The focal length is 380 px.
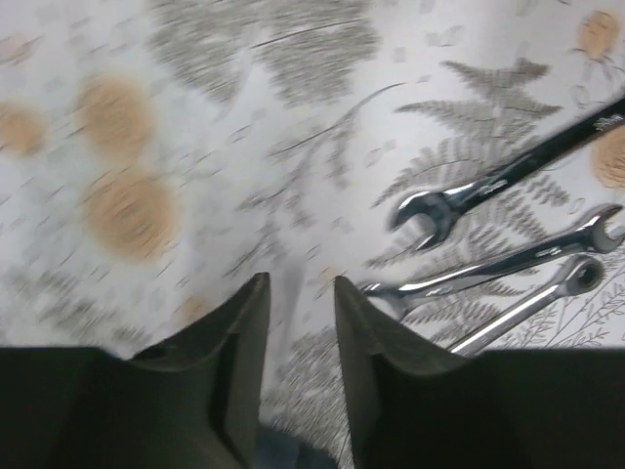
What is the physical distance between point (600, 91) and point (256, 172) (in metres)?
0.163

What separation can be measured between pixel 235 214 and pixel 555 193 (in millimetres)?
156

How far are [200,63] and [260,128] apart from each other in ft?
0.112

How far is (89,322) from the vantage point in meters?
0.178

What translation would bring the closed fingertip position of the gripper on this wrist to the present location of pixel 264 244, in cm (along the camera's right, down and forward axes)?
(-1.7, -1.5, 2.8)

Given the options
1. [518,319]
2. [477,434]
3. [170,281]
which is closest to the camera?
[477,434]

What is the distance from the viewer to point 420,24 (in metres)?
0.159

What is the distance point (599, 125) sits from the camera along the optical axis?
0.590 feet

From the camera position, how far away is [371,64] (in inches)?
6.34

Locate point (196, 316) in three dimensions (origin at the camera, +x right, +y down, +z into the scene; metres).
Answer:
(-0.052, 0.037, 0.183)

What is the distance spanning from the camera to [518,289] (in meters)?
0.200

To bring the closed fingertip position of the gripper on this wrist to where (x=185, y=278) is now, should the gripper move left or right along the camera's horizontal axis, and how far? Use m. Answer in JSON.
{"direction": "left", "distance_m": 0.054}

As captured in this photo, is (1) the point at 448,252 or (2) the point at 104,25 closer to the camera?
(2) the point at 104,25

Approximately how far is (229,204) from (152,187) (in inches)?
1.30

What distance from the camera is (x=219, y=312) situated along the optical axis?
0.338ft

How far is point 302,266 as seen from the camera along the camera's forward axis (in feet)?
0.599

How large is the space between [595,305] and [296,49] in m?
0.206

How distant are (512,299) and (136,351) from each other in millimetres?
194

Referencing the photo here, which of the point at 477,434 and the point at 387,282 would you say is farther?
the point at 387,282

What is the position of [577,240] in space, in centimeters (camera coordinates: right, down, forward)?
(14.1, 0.1, 19.6)

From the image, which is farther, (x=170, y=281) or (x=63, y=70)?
(x=170, y=281)

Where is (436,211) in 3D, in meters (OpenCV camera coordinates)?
(0.062, -0.013, 0.182)

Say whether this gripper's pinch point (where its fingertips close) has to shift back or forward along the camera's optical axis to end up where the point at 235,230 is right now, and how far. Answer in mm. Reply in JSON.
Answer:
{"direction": "forward", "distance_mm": 25}

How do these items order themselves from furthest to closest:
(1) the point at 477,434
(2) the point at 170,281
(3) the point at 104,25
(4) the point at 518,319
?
(4) the point at 518,319
(2) the point at 170,281
(3) the point at 104,25
(1) the point at 477,434

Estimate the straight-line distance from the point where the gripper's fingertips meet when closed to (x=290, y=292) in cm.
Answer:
3.8

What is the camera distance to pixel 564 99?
6.88 inches

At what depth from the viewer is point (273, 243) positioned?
0.178 metres
